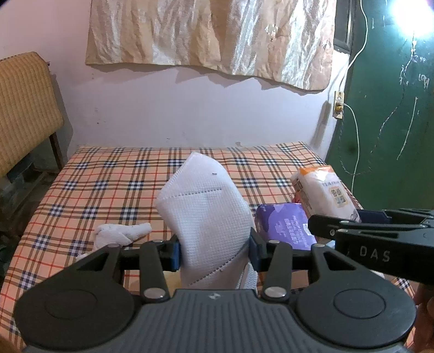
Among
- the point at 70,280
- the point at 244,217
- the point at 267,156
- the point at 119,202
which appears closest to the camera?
the point at 70,280

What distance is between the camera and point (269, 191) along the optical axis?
1.713ft

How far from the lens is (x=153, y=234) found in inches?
14.86

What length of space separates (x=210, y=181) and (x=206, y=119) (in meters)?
0.982

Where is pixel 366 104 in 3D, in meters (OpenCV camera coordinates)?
(0.804, -0.400, 0.834)

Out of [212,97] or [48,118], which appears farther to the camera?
[212,97]

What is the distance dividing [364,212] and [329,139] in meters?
1.243

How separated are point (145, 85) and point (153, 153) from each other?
0.519m

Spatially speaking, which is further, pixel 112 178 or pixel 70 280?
pixel 112 178

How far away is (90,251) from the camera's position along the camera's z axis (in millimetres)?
319

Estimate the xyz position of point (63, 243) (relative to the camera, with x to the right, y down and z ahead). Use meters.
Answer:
(-0.314, 0.134, 0.314)

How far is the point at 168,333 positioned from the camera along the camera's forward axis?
41mm

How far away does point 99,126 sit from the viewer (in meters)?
1.000

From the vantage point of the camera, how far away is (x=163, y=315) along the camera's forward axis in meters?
0.047

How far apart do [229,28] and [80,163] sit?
0.839 meters

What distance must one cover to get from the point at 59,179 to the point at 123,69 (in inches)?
26.30

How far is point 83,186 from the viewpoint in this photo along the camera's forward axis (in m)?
0.463

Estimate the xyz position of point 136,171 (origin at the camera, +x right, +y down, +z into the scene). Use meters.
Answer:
(-0.224, -0.015, 0.538)

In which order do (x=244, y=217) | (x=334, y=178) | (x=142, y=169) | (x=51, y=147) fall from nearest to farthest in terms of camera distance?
(x=244, y=217), (x=334, y=178), (x=142, y=169), (x=51, y=147)

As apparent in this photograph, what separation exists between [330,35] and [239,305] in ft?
4.203

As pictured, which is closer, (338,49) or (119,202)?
(119,202)

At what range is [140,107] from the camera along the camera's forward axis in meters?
0.984

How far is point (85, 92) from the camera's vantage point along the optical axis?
874 millimetres
